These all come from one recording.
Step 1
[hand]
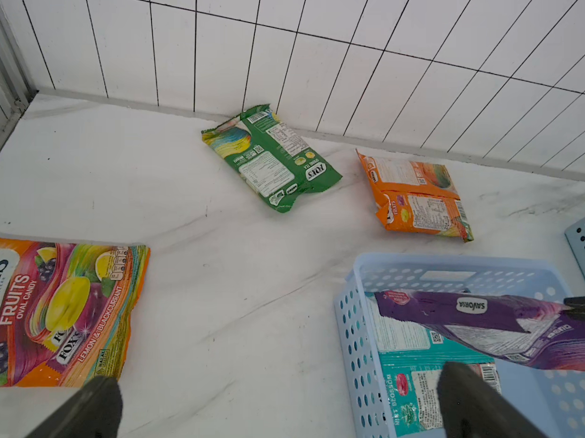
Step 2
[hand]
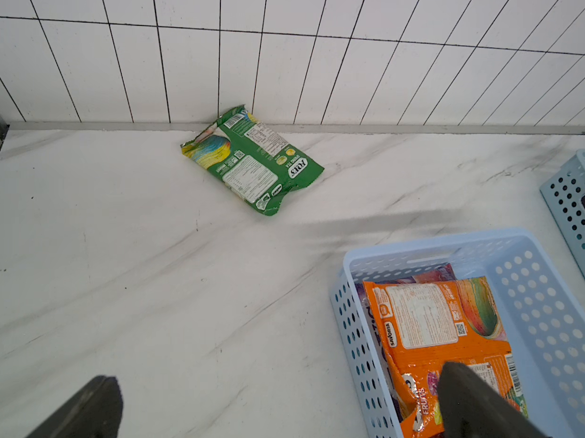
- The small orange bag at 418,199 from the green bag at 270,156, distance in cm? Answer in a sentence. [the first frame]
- The green bag at 270,156 lies at a distance from the small orange bag at 418,199 of about 22cm.
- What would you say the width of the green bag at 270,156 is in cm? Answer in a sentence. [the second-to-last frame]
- The real width of the green bag at 270,156 is roughly 16cm.
